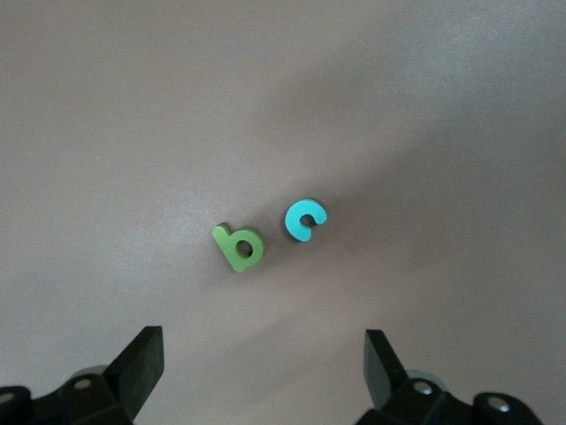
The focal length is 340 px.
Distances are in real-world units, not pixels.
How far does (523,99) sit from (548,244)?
0.300 ft

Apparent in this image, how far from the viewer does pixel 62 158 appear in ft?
0.710

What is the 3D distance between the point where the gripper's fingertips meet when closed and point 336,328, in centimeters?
7.8

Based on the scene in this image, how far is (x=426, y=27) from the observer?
197 millimetres

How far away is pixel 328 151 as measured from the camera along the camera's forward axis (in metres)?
0.210

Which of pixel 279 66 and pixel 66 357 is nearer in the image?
pixel 279 66

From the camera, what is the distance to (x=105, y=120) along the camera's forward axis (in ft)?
0.695

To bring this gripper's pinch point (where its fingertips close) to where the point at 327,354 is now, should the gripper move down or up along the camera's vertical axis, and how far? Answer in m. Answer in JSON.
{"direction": "down", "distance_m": 0.031}

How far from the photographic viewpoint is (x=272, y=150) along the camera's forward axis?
0.211 metres

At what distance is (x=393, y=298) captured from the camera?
22.3cm

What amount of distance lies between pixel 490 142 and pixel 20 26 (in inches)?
11.47

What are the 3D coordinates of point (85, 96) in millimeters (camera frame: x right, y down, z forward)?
(-124, -74, 210)

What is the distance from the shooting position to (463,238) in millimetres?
215

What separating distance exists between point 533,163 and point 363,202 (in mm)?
105

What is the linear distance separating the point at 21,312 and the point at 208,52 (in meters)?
0.215

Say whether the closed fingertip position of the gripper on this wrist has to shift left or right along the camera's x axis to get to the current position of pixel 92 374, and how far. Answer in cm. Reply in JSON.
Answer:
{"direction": "left", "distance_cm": 5.5}

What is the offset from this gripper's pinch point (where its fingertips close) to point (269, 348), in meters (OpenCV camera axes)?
(-0.001, 0.027, 0.067)

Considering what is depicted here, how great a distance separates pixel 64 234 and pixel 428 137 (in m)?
0.241

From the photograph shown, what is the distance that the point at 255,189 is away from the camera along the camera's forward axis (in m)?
0.215

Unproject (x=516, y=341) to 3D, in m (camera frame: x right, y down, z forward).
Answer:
(0.153, 0.083, 0.225)

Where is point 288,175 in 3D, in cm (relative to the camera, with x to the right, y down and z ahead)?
(0.2, -2.5, 21.3)

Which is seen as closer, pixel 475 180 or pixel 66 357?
pixel 475 180

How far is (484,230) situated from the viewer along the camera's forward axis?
8.44 inches

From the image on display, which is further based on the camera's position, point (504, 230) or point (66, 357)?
point (66, 357)
